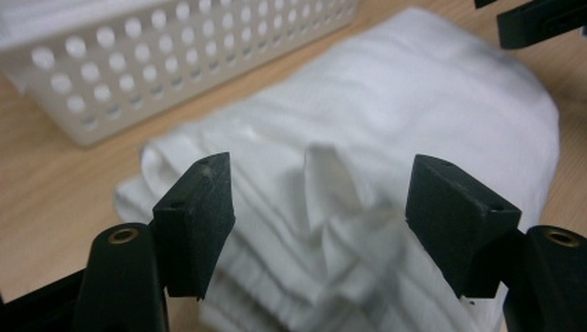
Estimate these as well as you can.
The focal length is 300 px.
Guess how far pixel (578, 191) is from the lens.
20.0 cm from the camera.

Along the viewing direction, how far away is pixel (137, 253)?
6.1 cm.

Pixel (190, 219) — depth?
Approximately 6.9 cm.

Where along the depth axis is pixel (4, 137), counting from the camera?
Approximately 19.8 cm.

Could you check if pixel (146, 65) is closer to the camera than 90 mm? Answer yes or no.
no

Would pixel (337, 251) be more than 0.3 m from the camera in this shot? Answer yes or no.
no

